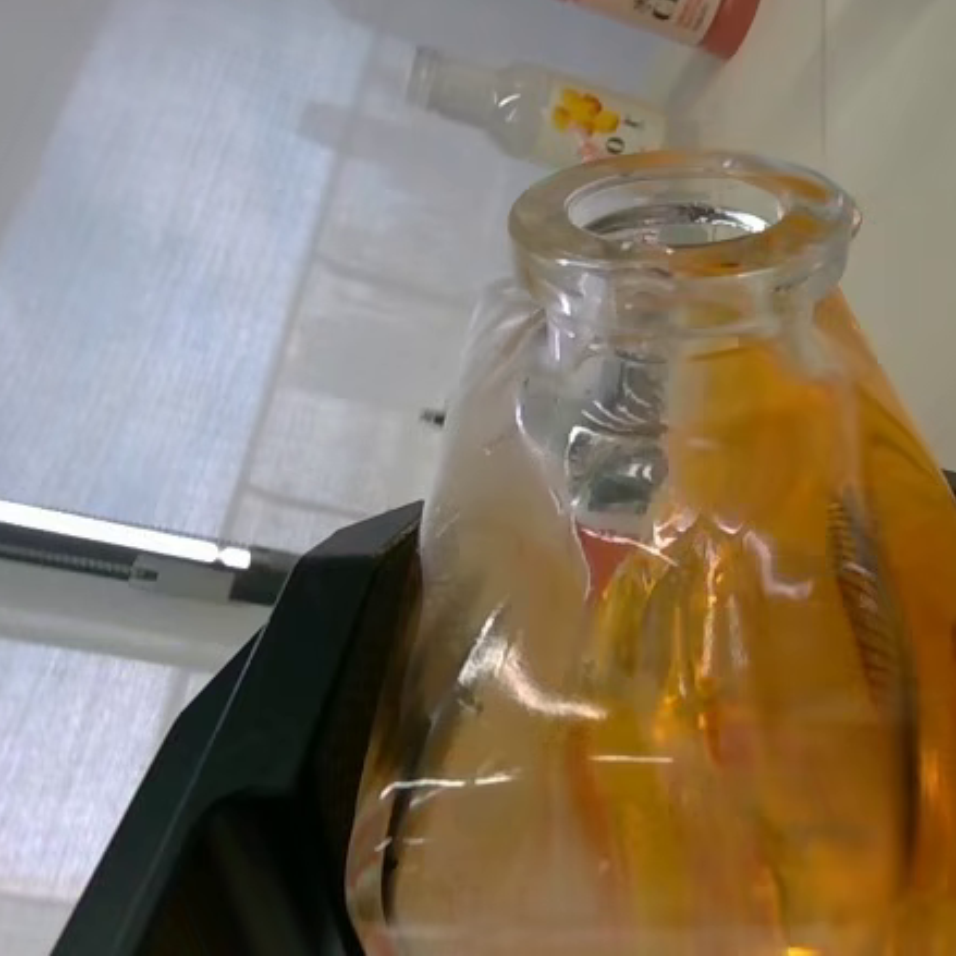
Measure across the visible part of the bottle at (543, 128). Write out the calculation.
Actual span ≈ 5.8 cm
Edge pixels: (533, 160), (561, 75)
Span in the image = √((561 − 533)² + (160 − 75)²) = 89 px
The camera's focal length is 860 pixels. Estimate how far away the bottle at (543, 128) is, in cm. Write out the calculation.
Depth = focal length × actual span / span in the image = 860 × 5.8 / 89 = 56.0 cm
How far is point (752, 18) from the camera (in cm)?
51.8
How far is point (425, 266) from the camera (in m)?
0.866
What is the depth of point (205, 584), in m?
0.674
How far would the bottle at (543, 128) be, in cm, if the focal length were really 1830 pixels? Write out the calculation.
Depth = focal length × actual span / span in the image = 1830 × 5.8 / 89 = 119.3 cm
